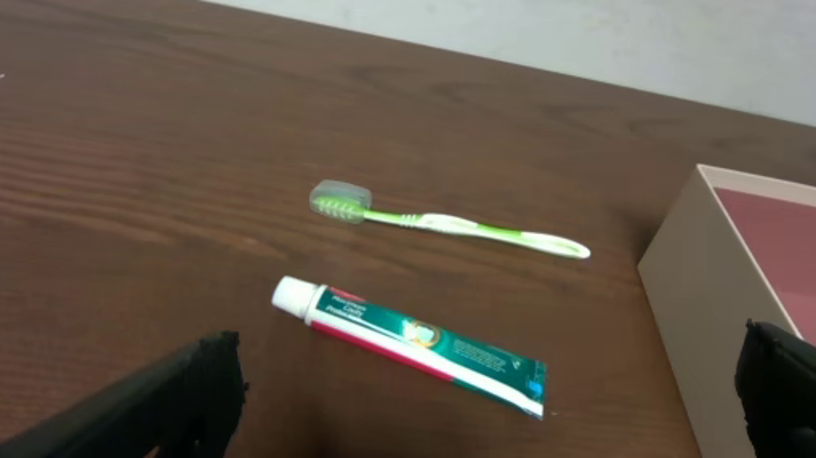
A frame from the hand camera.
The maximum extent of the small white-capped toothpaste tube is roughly 14cm.
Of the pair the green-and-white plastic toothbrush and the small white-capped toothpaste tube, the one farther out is the green-and-white plastic toothbrush.
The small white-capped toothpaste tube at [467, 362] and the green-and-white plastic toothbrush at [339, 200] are 14cm apart.
